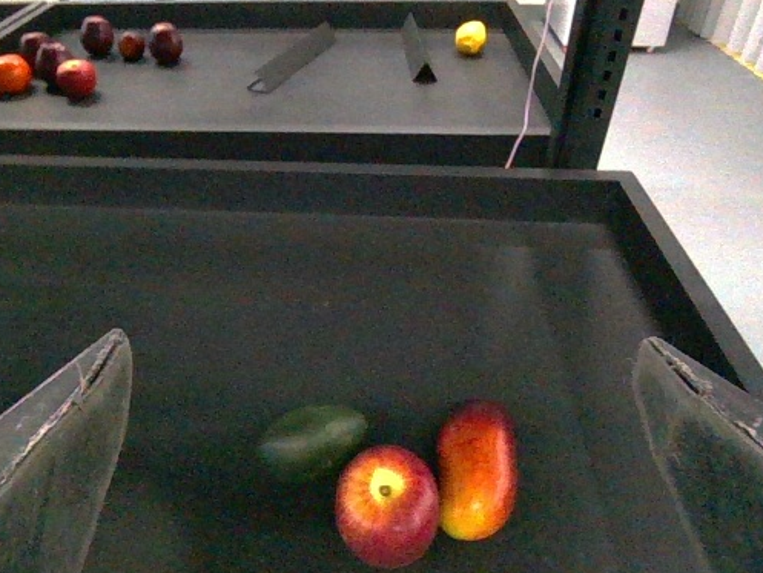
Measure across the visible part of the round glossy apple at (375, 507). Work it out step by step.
True size ≈ 7.6 cm
Edges: (335, 507), (438, 507)
Apparent size = 438 - 335 = 103 px
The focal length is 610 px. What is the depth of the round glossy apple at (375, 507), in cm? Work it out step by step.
Depth = focal length × true size / apparent size = 610 × 7.6 / 103 = 45.0 cm
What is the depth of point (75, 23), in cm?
152.5
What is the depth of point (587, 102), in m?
0.777
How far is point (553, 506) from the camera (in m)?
0.481
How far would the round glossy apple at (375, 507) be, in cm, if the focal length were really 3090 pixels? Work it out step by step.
Depth = focal length × true size / apparent size = 3090 × 7.6 / 103 = 228.0 cm
